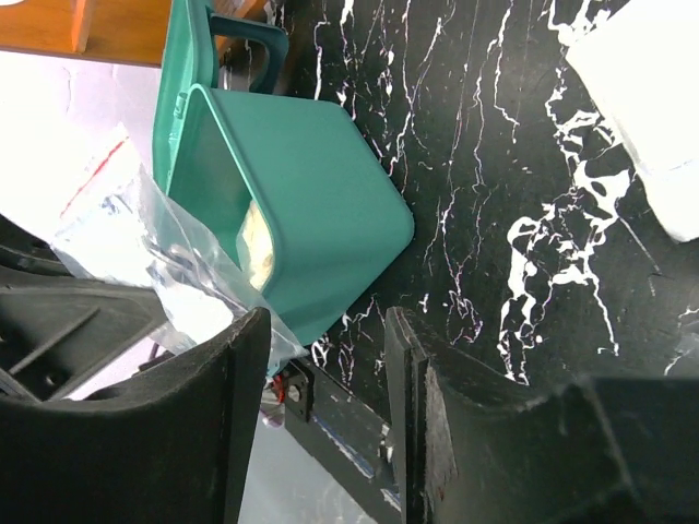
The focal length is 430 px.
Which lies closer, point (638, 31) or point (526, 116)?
point (638, 31)

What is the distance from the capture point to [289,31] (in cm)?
40.6

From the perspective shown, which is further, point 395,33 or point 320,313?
point 320,313

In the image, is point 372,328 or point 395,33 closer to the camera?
point 395,33

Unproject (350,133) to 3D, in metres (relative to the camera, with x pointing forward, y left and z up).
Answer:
(0.340, 0.000, 0.105)

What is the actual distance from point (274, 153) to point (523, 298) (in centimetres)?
18.6

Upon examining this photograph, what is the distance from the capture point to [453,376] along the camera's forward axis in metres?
0.083

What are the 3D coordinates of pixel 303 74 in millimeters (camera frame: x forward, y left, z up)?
(400, 44, 179)

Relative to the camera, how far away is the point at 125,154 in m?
0.155

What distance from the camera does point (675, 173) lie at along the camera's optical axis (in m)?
0.185

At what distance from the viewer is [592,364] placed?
0.237 metres

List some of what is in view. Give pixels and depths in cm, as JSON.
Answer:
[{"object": "bag", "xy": [142, 240], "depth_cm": 17.2}]

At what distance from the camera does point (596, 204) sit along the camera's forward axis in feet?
0.728

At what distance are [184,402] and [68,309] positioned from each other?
15.7 cm

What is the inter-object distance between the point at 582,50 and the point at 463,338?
0.616 feet

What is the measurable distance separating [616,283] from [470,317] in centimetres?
9.8

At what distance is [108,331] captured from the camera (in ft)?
0.644

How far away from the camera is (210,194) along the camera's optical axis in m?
0.399
